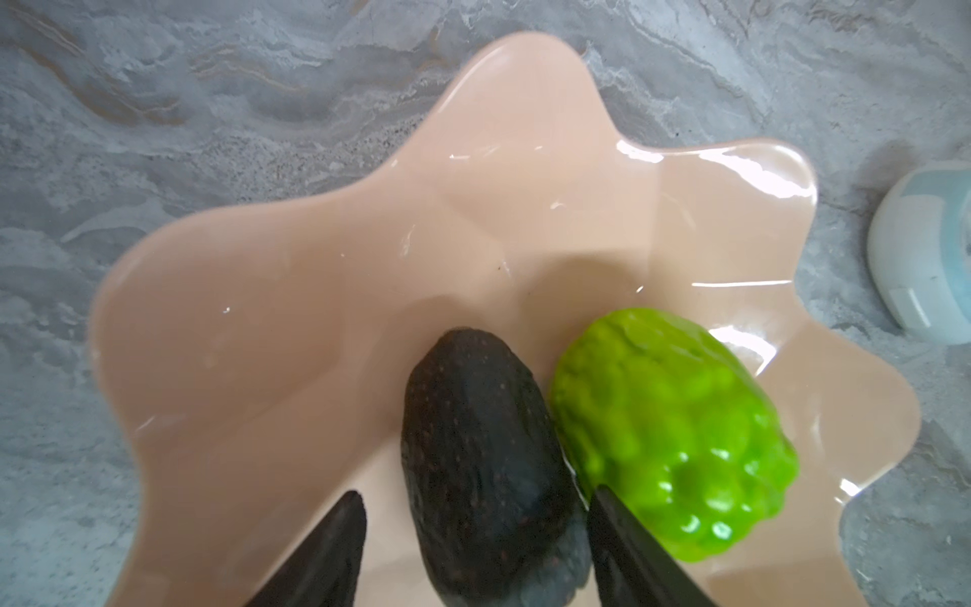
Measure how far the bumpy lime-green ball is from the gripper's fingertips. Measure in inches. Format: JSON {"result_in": 2}
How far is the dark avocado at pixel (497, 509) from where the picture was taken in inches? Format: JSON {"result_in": 3}
